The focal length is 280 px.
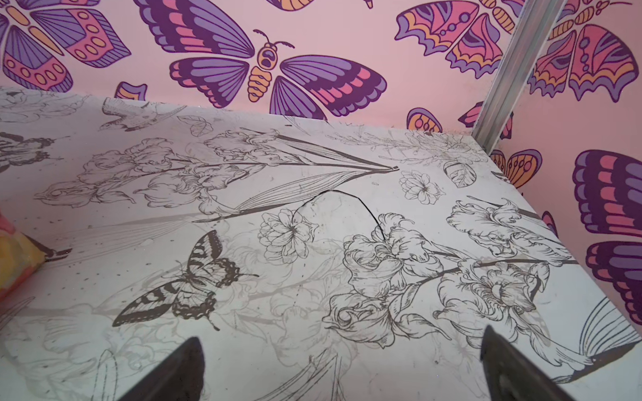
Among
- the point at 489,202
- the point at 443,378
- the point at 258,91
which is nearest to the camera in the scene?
the point at 443,378

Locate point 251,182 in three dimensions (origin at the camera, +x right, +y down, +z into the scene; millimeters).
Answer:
(-76, -19, 321)

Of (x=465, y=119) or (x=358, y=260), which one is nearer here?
(x=358, y=260)

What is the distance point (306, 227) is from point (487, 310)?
16.8cm

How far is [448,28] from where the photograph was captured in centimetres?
41.5

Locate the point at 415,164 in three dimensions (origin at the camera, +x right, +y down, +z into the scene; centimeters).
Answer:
(13.4, -4.7, 38.4)

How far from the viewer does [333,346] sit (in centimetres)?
19.5

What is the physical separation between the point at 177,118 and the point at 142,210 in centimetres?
18.9

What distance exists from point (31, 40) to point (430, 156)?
0.599 metres

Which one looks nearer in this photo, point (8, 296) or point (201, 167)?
point (8, 296)

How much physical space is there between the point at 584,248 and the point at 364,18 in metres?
0.412

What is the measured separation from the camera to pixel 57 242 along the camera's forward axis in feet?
0.792

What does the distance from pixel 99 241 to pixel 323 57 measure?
36.3cm

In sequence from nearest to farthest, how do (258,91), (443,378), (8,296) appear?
(443,378)
(8,296)
(258,91)

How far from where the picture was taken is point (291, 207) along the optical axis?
29.5 cm

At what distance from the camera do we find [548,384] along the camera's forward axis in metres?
0.067

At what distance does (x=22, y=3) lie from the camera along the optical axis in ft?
1.342

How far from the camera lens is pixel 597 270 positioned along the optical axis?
12.11 inches

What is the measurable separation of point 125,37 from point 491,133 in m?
0.607

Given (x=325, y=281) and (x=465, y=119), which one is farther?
(x=465, y=119)

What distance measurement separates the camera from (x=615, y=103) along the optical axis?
0.291 m

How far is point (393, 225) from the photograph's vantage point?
0.943ft

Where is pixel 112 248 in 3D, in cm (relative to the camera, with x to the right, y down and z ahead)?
(-16.5, 3.5, 24.1)
